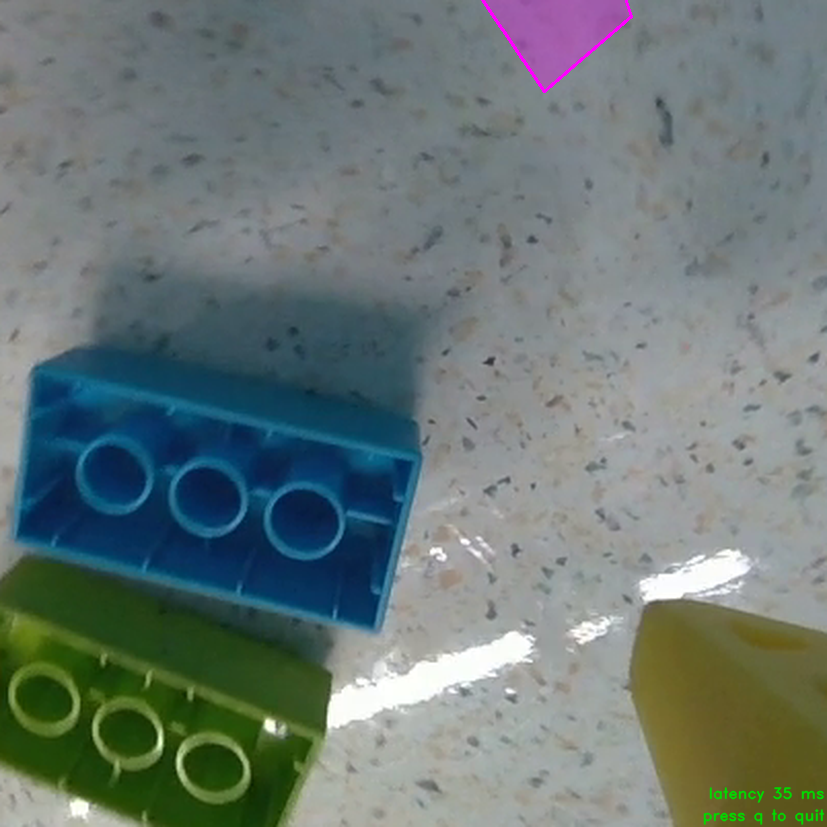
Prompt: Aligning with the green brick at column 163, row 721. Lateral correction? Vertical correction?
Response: Left by 25 mm, down by 48 mm.

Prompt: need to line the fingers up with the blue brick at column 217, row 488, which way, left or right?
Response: Left.

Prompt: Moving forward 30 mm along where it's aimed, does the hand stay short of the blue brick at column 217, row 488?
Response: Yes.

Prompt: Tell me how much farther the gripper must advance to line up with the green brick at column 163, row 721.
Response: 27 mm.

